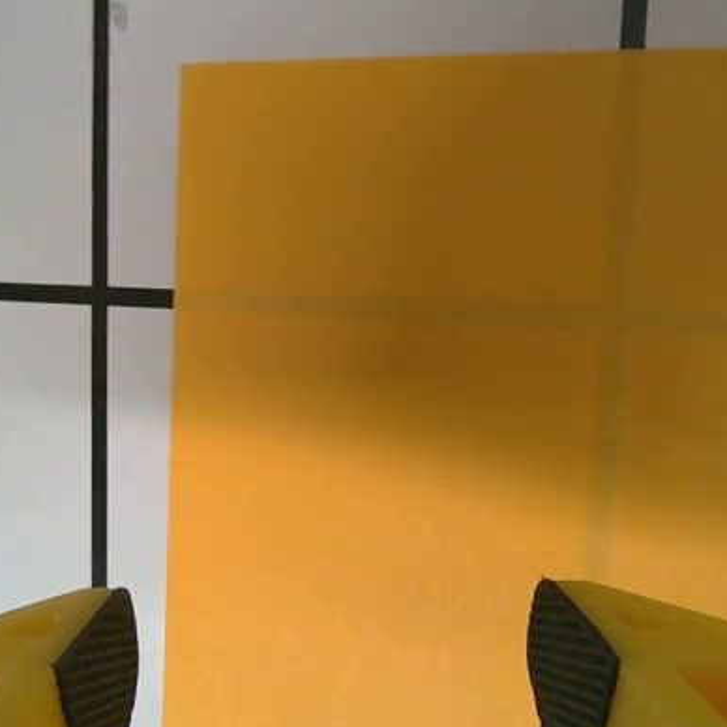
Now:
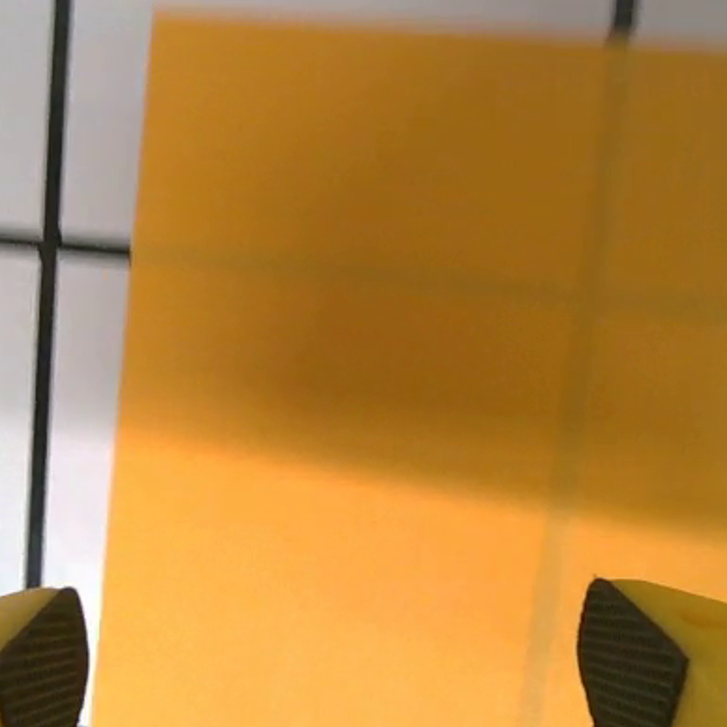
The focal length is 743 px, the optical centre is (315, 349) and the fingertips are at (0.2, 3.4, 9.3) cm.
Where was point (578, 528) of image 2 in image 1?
[620, 539]
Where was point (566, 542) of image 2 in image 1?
[610, 552]
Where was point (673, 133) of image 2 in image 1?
[689, 144]
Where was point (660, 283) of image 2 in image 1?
[684, 298]
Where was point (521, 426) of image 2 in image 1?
[558, 441]
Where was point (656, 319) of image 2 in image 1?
[682, 334]
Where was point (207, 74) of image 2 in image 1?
[234, 125]
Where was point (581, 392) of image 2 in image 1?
[614, 407]
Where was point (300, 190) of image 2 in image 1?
[329, 227]
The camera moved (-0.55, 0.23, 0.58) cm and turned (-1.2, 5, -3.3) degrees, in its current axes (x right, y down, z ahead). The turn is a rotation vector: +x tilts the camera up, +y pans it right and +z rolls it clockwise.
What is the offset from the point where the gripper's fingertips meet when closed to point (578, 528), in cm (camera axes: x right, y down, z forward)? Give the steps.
Match in image 1: (620, 539)
Lens distortion: small
With the camera's turn undone = (620, 539) rotated by (1.2, -5, 3.3) degrees = (535, 532)
Parallax in x = 535 - 578 = -43 px
Pixels from centre = 535 - 315 = 220 px
Depth = (focal length * move right - pixels from centre * move ahead) / parallax = (743 * (-0.55) - 220 * 0.58) / (-43) = (-408.65 - 127.6) / (-43) = -536.25 / (-43) = 12.5 cm
Right of the camera = (x - centre x) * depth / focal length = (578 - 315) * 12.5 / 743 = 4.4 cm
Down from the camera = (y - centre y) * depth / focal length = (528 - 349) * 12.5 / 743 = 3.0 cm
Offset = (right, down, depth) - fingertips = (4.4, 3.0, 12.5) - (0.2, 3.4, 9.3) = (4.2, -0.4, 3.2) cm
Between the fingers? no
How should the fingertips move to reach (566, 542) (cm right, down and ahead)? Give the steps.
Match in image 1: (610, 552)
Lens distortion: small
With the camera's turn undone = (610, 552) rotated by (1.2, -5, 3.3) degrees = (525, 544)
Parallax in x = 525 - 566 = -41 px
Pixels from centre = 525 - 315 = 210 px
Depth = (focal length * move right - pixels from centre * move ahead) / parallax = (743 * (-0.55) - 210 * 0.58) / (-41) = (-408.65 - 121.8) / (-41) = -530.45 / (-41) = 12.9 cm
Right of the camera = (x - centre x) * depth / focal length = (566 - 315) * 12.9 / 743 = 4.4 cm
Down from the camera = (y - centre y) * depth / focal length = (542 - 349) * 12.9 / 743 = 3.4 cm
Offset = (right, down, depth) - fingertips = (4.4, 3.4, 12.9) - (0.2, 3.4, 9.3) = (4.2, 0.0, 3.6) cm
Between the fingers? no
